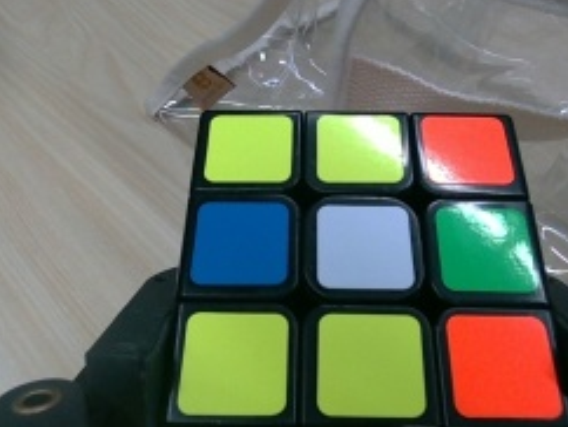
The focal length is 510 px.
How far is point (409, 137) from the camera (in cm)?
8.6
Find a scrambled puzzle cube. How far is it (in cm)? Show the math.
Location: (364, 362)
Opposite edges: (179, 292), (545, 292)
Apparent size = 545 − 179 = 366 px
Actual size ≈ 5.2 cm
Depth = focal length × actual size ÷ apparent size = 510 × 5.2 ÷ 366 = 7.2 cm
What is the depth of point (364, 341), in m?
0.068
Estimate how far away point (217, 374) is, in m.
0.067
